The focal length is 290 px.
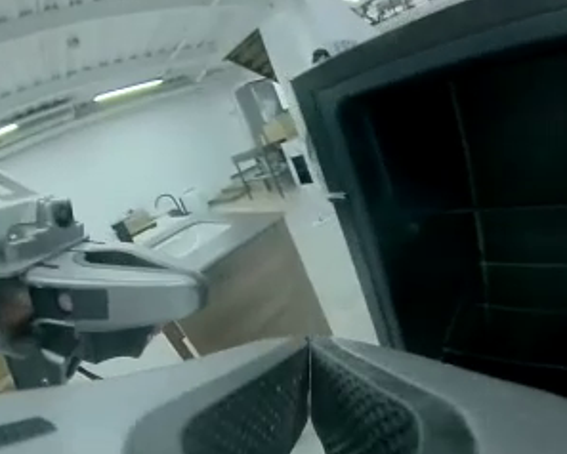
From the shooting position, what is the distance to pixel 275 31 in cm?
347.2

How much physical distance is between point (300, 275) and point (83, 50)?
12.229 feet

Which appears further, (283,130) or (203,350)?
(283,130)

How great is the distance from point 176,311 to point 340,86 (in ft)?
0.652

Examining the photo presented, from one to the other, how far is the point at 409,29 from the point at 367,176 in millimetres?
125

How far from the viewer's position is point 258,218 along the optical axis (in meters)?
1.054

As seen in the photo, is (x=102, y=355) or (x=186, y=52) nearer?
(x=102, y=355)

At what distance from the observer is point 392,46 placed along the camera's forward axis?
163mm

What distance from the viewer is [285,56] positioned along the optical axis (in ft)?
11.858

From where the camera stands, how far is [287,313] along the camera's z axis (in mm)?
1032

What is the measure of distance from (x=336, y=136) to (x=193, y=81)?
18.278ft

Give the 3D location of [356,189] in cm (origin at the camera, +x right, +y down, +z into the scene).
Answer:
(6.2, -3.1, 24.1)

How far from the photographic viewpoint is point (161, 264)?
0.201 metres

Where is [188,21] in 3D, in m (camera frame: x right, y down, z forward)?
(-1.340, -2.663, 3.191)

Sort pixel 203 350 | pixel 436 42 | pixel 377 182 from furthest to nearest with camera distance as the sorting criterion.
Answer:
pixel 203 350
pixel 377 182
pixel 436 42

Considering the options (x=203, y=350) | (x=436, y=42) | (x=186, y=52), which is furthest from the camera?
(x=186, y=52)

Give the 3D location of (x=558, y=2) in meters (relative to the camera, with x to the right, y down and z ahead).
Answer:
(0.144, -0.116, 0.083)

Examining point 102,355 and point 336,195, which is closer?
point 102,355

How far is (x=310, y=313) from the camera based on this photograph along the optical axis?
1.111 metres

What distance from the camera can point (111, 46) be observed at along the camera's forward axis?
296.3 cm

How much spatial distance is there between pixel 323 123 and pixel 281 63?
4170 millimetres

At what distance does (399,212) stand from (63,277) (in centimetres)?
27.8

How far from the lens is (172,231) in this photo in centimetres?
138.2
